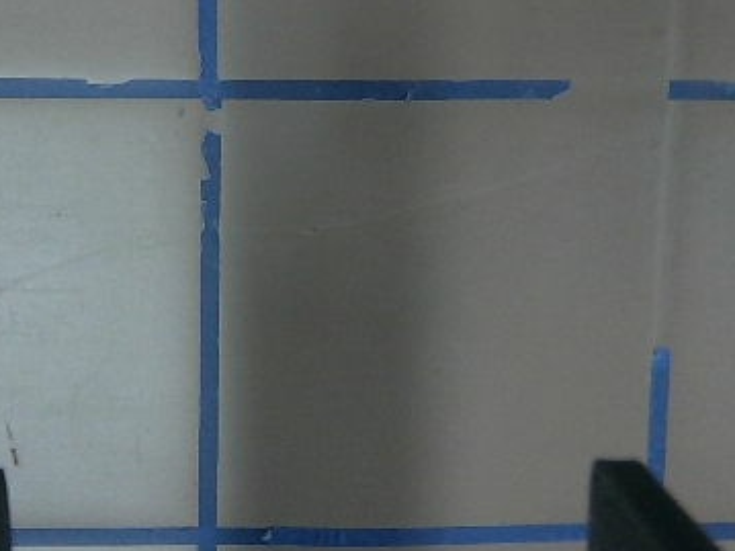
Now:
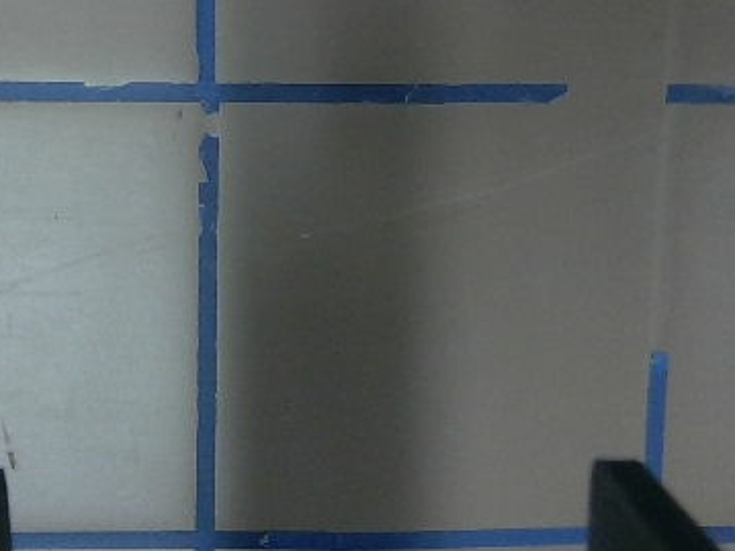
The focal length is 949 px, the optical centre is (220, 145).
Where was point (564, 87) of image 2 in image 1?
[565, 83]
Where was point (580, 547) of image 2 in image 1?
[581, 545]
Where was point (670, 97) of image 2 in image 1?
[672, 93]
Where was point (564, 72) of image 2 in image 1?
[565, 69]
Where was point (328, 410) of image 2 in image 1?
[330, 407]
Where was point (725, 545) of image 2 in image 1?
[725, 543]
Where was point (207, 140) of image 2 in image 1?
[209, 137]
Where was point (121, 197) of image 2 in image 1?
[124, 194]
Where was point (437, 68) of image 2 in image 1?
[439, 65]
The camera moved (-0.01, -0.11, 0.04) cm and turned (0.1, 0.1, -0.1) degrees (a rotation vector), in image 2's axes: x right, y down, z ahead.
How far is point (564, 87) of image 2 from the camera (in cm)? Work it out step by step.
Same point in image 1: (565, 83)
Lens distortion: small
With the camera's turn undone = (565, 83) rotated by (-0.1, -0.1, 0.1) degrees = (563, 85)
Parallax in y = 85 - 87 = -2 px, too small to triangulate
Depth: about 48.7 cm
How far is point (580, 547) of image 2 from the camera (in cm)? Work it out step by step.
Same point in image 1: (581, 545)
Lens distortion: small
With the camera's turn undone = (581, 545) rotated by (-0.1, -0.1, 0.1) degrees = (579, 547)
Parallax in x = 579 - 580 = -1 px, too small to triangulate
Depth: about 51.0 cm
